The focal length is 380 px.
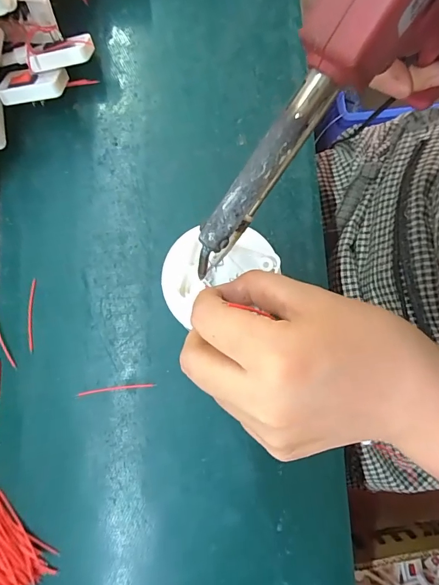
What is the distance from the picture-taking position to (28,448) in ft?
0.873

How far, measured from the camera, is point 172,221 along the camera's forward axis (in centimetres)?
29.2

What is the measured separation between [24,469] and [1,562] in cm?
5.3

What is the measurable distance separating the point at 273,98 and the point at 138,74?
11.3cm

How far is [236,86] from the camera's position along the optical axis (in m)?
0.309

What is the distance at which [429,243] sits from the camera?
1.000ft

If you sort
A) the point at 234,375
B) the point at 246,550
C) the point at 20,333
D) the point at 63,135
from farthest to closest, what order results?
the point at 63,135, the point at 20,333, the point at 246,550, the point at 234,375

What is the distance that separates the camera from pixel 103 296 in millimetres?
283

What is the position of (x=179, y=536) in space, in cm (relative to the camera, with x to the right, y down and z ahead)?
(-2.7, 16.1, 25.2)

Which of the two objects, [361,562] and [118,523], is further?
[361,562]

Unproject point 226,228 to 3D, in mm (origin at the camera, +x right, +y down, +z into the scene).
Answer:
(3, -29, 170)

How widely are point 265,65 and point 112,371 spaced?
27.0 cm

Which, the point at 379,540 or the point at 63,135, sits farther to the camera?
the point at 379,540

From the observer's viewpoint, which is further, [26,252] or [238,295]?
[26,252]

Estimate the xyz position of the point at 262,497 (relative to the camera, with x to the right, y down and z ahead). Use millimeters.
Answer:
(29, 136, 254)

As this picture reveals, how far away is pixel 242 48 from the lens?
12.40 inches

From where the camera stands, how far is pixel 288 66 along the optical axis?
31.1cm

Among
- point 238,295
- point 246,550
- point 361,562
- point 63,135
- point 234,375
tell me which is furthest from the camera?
point 361,562

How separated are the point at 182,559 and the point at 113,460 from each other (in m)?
0.077

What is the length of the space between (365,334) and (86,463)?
8.29 inches

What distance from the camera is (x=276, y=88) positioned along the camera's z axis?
309 mm

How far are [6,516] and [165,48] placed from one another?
37.1 centimetres

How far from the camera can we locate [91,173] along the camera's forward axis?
302 mm
